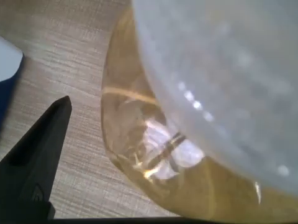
Under 40 cm from the camera, the point at 64,192? Write 1 for yes and 0 for no. -> 1
I want to know how far the point at 2,28 is from the camera. In centimetres, please. -> Approximately 18.8 cm.
Please determine how far apart the point at 92,134 and the point at 2,28 are. In centimetres, please. -> I get 13.9 cm.
What's the distance from my viewpoint to the point at 16,38 (centimetres)? -> Depth: 18.7 cm.
Distance from the point at 16,38 to the point at 89,46 (centimetres)? -> roughly 7.2 cm
Please verify whether the lens is less than 40 cm from the point at 89,46. Write 1 for yes and 0 for no. -> 1
What's the 3D distance the point at 87,41 to the point at 94,38 (centimetres)? -> Approximately 0.8 cm.
What is the distance between the camera and the point at 87,41 (centimetres)? -> I'd say 19.0 cm.
